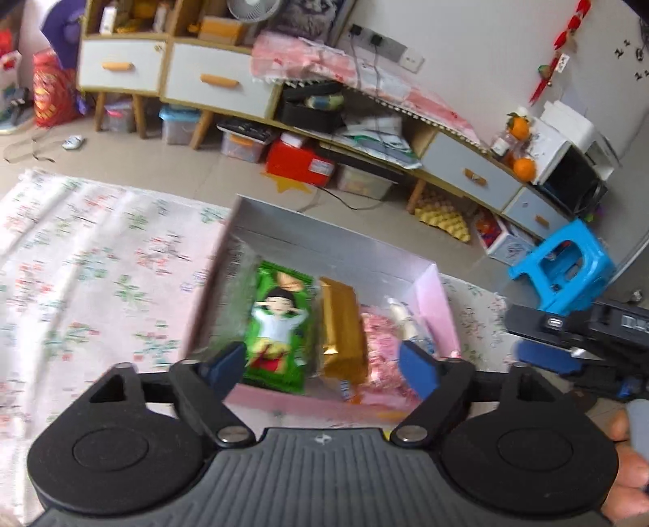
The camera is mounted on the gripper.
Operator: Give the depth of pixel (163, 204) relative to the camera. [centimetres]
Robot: 30.5 centimetres
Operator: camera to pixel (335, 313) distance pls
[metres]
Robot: 0.259 metres
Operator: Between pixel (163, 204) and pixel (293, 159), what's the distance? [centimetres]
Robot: 74.5 centimetres
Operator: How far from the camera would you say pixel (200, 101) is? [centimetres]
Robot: 79.8 centimetres
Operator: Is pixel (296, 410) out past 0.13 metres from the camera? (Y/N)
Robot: Y
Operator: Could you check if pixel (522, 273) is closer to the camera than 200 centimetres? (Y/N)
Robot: Y
